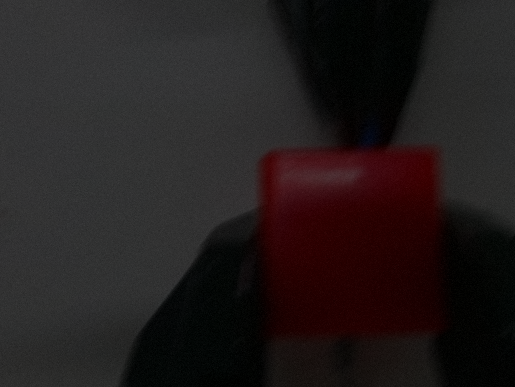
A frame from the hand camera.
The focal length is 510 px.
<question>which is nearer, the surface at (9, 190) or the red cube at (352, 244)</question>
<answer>Closer: the red cube at (352, 244)</answer>
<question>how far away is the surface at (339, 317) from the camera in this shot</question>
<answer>About 3.1in from the camera.</answer>
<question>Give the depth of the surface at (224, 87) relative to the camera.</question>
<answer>Somewhere near 4.4in.</answer>
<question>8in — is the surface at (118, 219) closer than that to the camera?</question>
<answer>Yes.</answer>
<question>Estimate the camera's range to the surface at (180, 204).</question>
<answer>Roughly 4.3in from the viewpoint.</answer>
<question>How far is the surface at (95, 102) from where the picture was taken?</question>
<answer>Depth: 4.5in.</answer>
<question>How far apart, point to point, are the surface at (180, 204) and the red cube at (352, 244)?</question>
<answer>Roughly 1.7in in a straight line.</answer>
